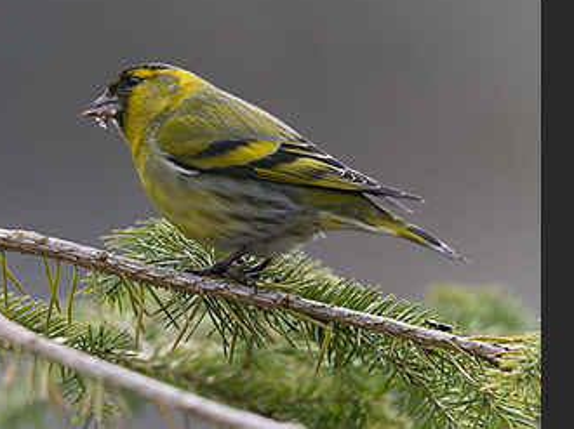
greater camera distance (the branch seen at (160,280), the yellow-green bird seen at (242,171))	the yellow-green bird
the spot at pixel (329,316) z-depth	31.2 cm
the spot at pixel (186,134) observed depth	40.2 cm
